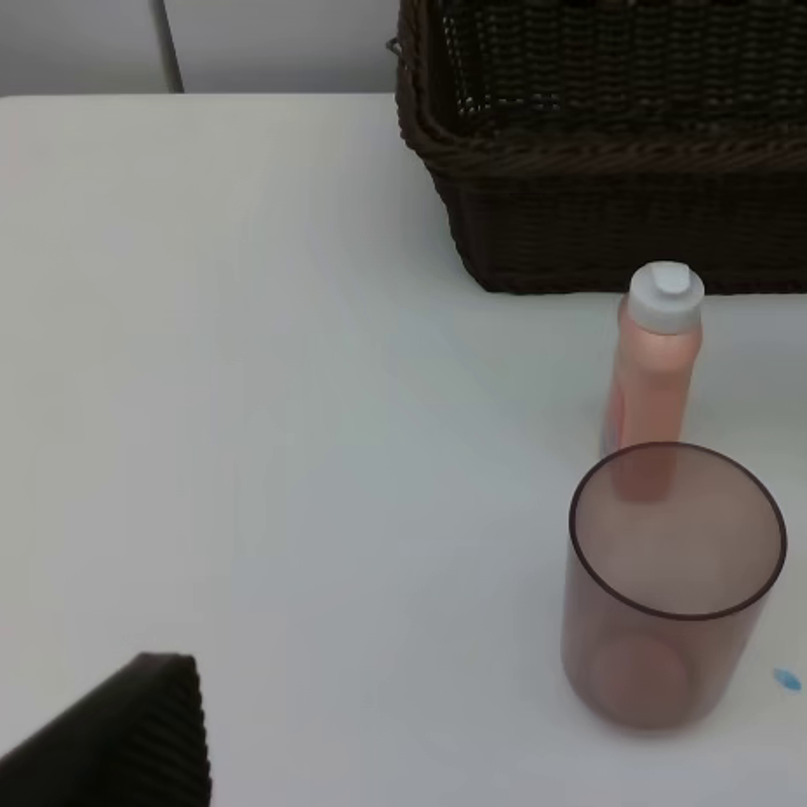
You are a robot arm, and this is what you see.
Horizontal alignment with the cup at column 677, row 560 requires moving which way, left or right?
right
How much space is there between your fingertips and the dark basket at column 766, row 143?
406 millimeters
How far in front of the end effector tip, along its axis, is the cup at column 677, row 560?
220 millimeters
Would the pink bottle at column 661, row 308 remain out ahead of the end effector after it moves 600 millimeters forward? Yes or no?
no
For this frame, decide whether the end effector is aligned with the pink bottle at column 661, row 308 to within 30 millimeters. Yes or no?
no
